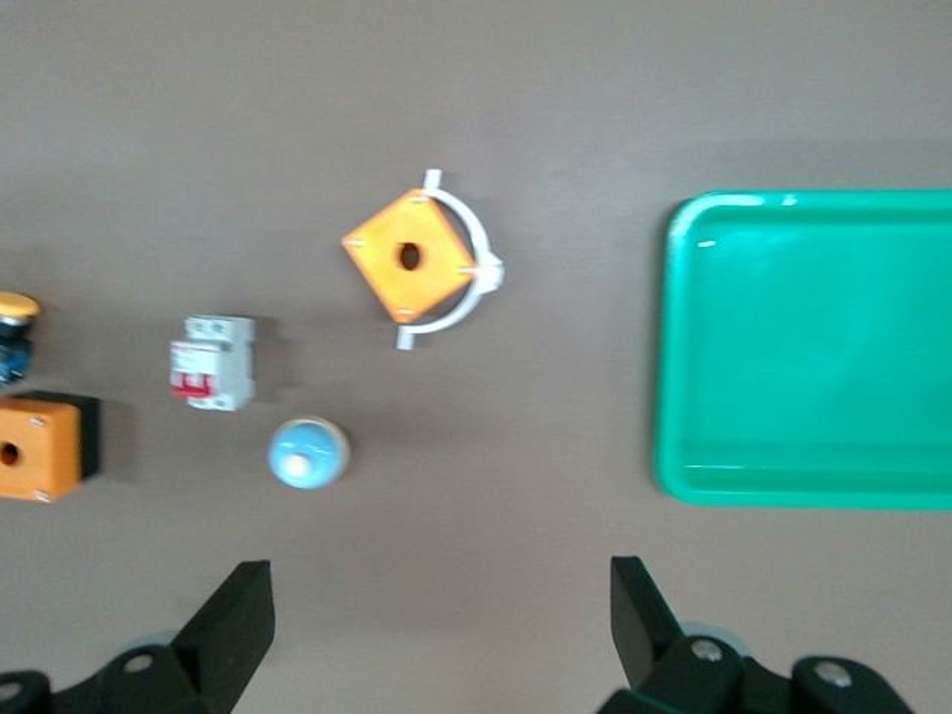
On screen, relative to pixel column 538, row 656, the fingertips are higher.
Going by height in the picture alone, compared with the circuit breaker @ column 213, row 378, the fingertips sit lower.
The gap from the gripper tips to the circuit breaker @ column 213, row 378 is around 35.7 cm.
